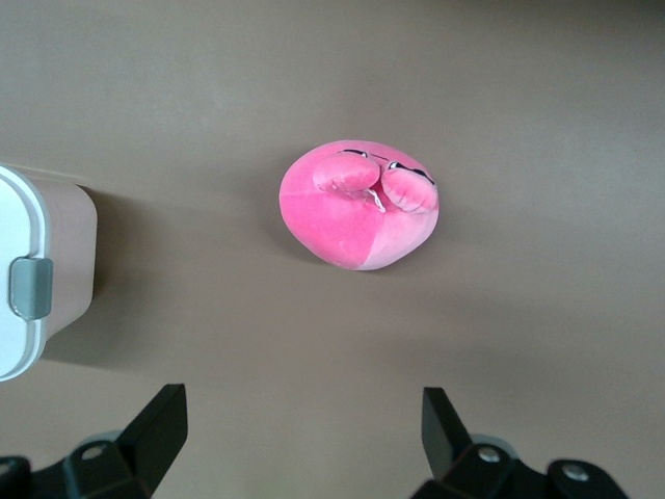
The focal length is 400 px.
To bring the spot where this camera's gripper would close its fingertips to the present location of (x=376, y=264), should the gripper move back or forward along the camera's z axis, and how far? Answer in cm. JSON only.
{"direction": "forward", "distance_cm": 27.2}

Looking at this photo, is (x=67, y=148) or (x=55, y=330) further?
(x=67, y=148)

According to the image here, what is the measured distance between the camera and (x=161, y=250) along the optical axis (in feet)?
1.815

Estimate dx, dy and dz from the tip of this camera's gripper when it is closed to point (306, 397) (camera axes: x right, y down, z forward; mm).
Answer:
(-32, 154, 422)

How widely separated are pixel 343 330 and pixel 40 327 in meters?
0.358

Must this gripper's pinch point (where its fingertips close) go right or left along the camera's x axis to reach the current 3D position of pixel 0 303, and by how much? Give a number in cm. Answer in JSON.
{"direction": "left", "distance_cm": 33.2}

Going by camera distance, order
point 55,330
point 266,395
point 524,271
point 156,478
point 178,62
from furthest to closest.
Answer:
point 266,395 → point 524,271 → point 178,62 → point 55,330 → point 156,478

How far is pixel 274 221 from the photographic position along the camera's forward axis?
544 mm

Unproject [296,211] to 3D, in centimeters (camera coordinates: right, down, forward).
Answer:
(-4.2, -4.3, 43.6)

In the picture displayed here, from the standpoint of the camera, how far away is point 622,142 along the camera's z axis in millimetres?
520

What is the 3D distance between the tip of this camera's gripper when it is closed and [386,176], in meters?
0.240

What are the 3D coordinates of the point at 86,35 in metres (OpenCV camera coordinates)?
(-0.316, -0.274, 0.507)

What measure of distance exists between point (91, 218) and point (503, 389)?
0.614 meters

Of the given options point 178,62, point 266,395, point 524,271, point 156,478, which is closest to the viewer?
point 156,478

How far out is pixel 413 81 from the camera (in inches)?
20.14

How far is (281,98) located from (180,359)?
1.282 feet

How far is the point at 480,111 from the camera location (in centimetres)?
51.7

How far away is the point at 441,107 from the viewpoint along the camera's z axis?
0.517m

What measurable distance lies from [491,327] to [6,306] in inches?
22.91

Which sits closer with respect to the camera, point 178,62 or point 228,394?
point 178,62

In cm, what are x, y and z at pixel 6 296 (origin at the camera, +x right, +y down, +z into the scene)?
(-33.6, 4.7, 40.7)

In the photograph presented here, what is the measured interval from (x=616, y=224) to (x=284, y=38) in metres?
0.503

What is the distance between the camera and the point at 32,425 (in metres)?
0.601

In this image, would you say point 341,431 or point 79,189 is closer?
point 79,189

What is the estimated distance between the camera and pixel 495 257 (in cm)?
54.8

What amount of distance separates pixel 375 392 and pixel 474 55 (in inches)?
18.67

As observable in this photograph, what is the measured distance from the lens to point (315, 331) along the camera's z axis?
0.569m
